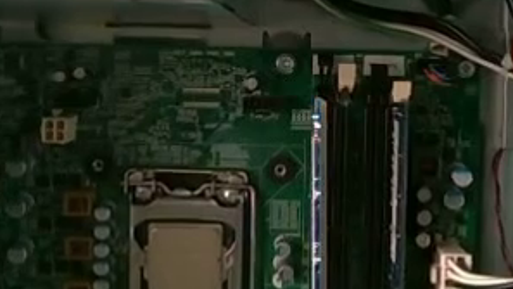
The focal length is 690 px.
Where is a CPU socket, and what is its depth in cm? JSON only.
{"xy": [185, 213], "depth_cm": 27.5}
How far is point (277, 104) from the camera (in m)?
0.277
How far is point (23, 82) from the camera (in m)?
0.281
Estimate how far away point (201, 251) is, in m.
0.274
